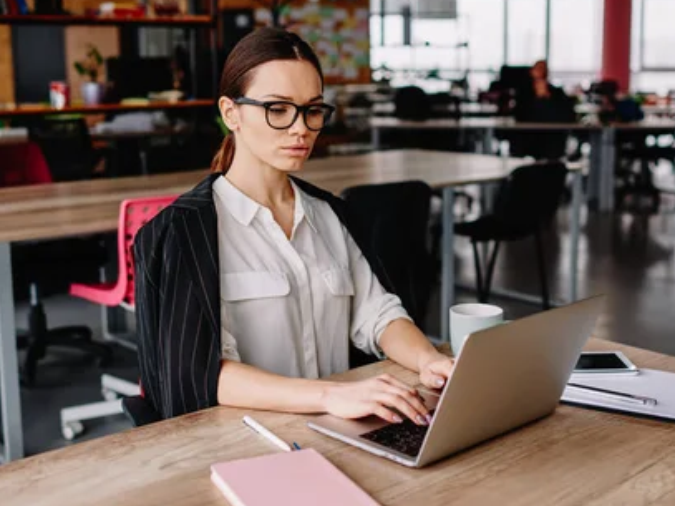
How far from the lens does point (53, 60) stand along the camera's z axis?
10655 mm

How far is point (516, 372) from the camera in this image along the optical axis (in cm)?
142

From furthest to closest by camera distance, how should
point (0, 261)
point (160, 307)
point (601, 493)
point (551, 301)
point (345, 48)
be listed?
point (345, 48) > point (551, 301) > point (0, 261) > point (160, 307) > point (601, 493)

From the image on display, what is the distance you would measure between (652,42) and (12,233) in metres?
15.6

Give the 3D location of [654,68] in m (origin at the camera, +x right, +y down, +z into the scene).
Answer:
(5.57, -3.24, 17.05)

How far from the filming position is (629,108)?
9.74 m

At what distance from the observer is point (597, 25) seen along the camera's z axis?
16838 mm

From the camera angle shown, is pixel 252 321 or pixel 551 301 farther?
pixel 551 301

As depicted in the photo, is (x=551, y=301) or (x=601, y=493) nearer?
(x=601, y=493)

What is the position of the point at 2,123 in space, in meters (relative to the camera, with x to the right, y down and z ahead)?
(-2.12, -0.82, 6.36)

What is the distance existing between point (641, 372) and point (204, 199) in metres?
0.92

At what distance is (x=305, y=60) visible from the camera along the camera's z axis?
2.06 metres

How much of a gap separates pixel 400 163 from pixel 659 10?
42.5 feet

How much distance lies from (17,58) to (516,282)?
6.38 metres

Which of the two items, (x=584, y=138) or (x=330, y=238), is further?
(x=584, y=138)

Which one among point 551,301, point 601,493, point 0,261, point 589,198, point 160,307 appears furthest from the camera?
point 589,198

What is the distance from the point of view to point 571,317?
4.73 feet

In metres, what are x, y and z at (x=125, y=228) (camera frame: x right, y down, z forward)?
(-0.75, -0.09, 3.55)

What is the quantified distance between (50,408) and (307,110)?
2.64 meters

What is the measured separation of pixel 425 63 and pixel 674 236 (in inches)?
343

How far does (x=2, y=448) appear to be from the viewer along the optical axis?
3.69m

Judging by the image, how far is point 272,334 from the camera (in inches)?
80.7

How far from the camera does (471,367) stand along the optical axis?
4.24 ft
